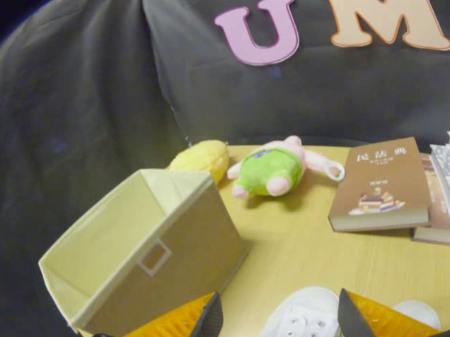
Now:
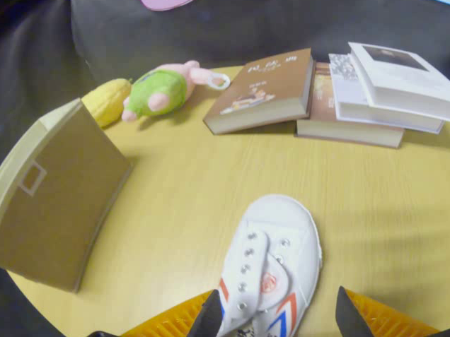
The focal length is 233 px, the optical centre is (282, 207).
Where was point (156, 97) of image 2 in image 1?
[277, 182]
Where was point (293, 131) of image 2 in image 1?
[409, 234]
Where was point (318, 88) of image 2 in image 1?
[429, 189]
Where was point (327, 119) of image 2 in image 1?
[444, 226]
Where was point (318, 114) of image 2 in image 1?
[436, 221]
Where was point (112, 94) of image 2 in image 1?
[214, 159]
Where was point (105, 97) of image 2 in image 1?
[207, 161]
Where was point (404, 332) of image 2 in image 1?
on the gripper
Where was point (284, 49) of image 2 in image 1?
[377, 131]
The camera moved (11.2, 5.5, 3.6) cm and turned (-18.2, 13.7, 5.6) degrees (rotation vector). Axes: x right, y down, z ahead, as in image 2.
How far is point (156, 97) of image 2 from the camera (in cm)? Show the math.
Same point in image 1: (277, 182)
Lens distortion: too large to triangulate
Depth ≈ 33.6 cm
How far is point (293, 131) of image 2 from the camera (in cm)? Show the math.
Same point in image 1: (409, 234)
Lens distortion: too large to triangulate
Depth ≈ 35.2 cm
